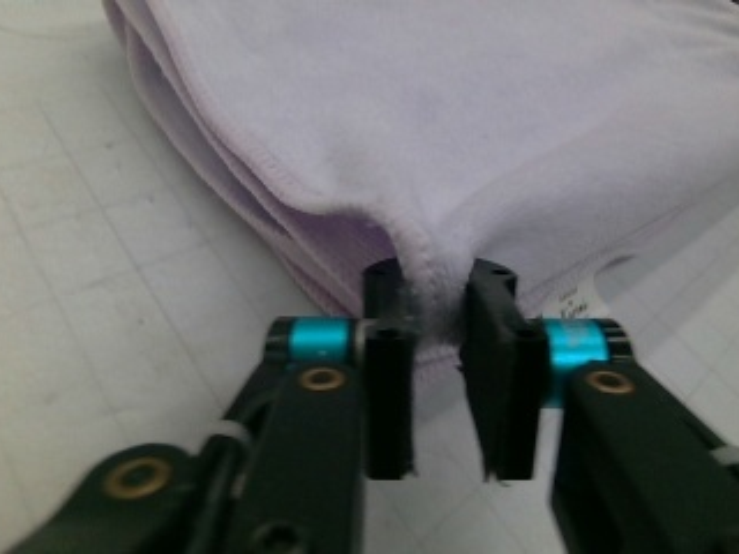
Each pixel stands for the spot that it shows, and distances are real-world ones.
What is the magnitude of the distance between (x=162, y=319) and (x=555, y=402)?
96 millimetres

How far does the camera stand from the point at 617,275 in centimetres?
18.1

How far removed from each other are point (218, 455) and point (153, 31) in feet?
0.436

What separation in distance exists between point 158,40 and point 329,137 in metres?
0.055

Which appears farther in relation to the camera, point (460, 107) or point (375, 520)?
point (460, 107)

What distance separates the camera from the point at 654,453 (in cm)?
5.6

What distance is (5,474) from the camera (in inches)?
3.94

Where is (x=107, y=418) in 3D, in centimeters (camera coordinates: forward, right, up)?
(11.0, -5.7, -3.1)

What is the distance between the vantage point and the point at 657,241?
200mm

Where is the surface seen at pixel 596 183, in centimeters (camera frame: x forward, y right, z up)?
(15.9, 7.3, 3.0)

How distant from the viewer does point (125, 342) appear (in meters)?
0.122

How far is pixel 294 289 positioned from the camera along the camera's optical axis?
0.137 metres

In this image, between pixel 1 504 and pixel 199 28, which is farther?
pixel 199 28

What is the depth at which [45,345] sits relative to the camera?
0.117 meters

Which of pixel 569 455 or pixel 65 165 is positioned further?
pixel 65 165

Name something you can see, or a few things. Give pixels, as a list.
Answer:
- lilac cloth [497, 128]

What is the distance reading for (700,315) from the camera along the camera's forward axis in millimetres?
180

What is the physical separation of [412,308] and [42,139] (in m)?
0.130
